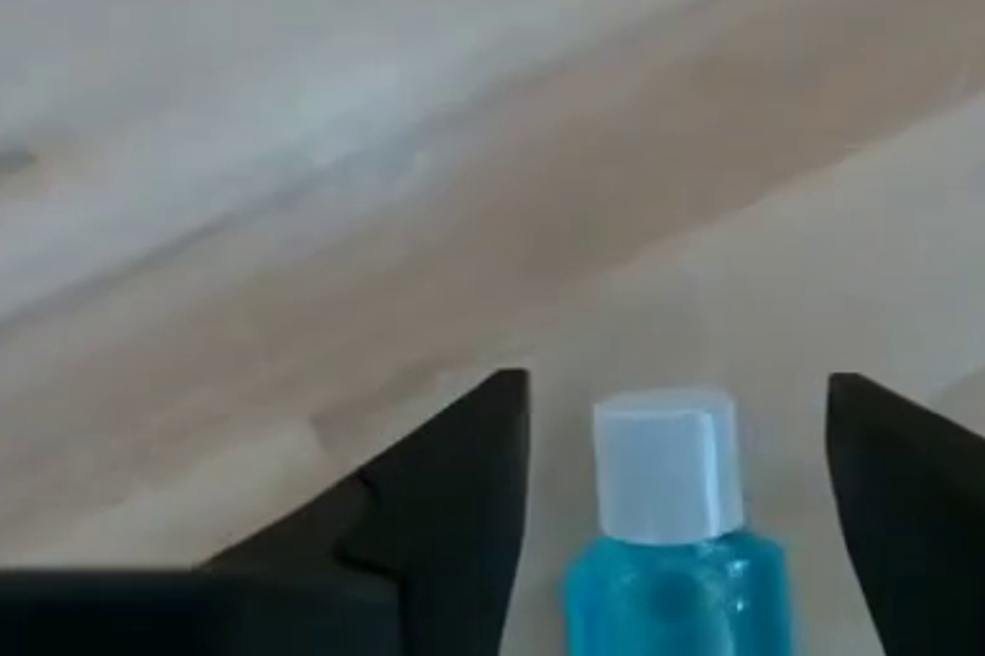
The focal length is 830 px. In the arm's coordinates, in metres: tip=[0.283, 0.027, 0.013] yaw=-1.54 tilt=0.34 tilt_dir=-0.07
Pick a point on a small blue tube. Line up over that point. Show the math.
Small blue tube: at (667, 583)
Spot straight below the gripper: (656, 369)
Gap right in the image ≈ 0.000 m
Gap up in the image ≈ -0.028 m
Image right, in the arm's axes = (cos(yaw), sin(yaw)) = (cos(-1.54), sin(-1.54)) = (0.031, -1.000)
Image up, in the arm's axes = (-sin(yaw), cos(yaw)) = (1.000, 0.031)
Move = gap right · image right + gap up · image up = 0.000 · (0.031, -1.000) + (-0.028) · (1.000, 0.031) = (-0.028, -0.001) m
New position = tip + move = (0.283, 0.027) + (-0.028, -0.001) = (0.255, 0.026) m
Length of the move = √((-0.028)² + (-0.001)²) = 0.028 m
Lined up before moving (within 0.02 m)? 0.028 ≥ 0.02, so no
